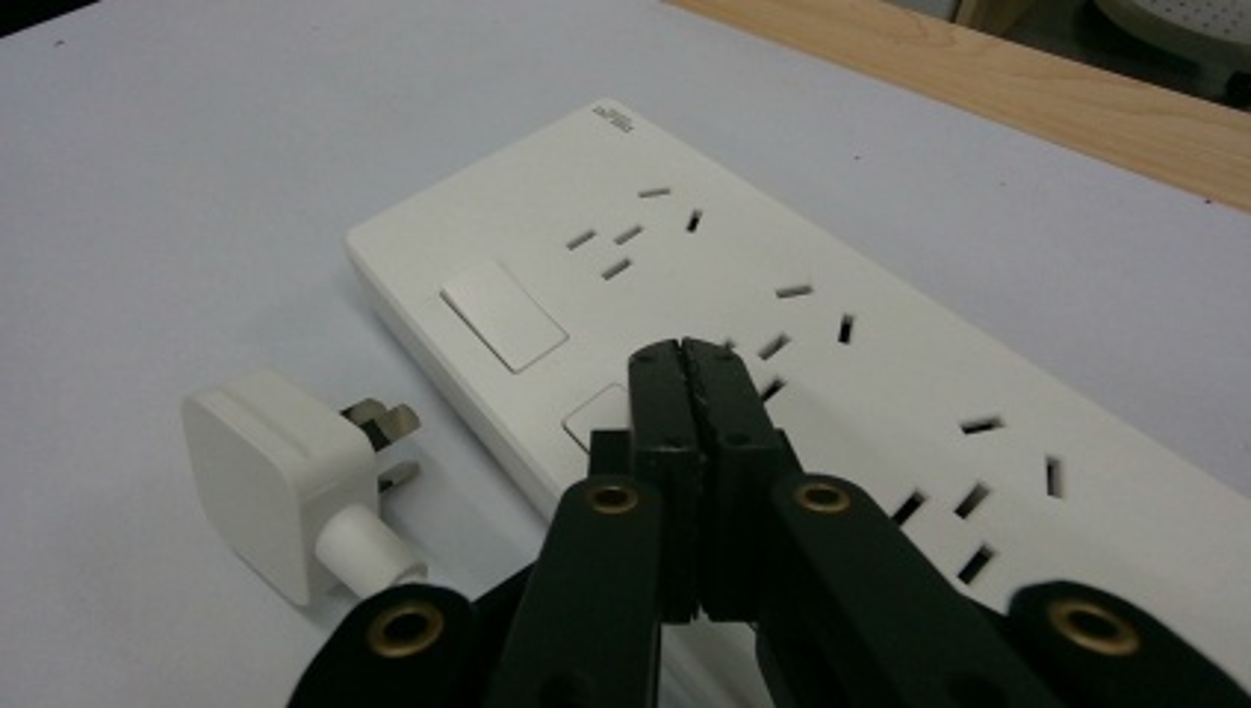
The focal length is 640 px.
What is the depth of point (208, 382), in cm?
15.9
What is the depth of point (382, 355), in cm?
16.2
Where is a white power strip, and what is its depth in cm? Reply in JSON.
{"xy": [591, 246], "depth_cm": 14.6}
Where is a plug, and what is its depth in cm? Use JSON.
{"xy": [284, 464], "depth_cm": 10.3}
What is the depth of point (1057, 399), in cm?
11.7
